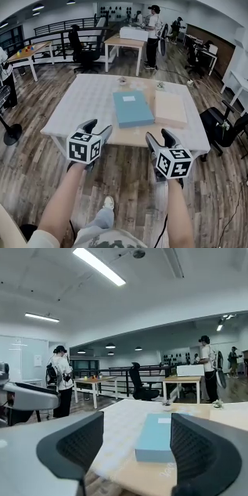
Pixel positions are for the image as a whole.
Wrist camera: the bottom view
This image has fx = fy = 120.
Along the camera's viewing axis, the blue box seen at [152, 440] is 41.8 cm out.
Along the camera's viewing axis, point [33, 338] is 413.7 cm out.
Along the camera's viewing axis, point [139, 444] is 41.4 cm out.
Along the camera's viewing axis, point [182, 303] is 238.9 cm out.
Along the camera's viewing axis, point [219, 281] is 175.9 cm out.
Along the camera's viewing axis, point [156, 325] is 287.5 cm out.
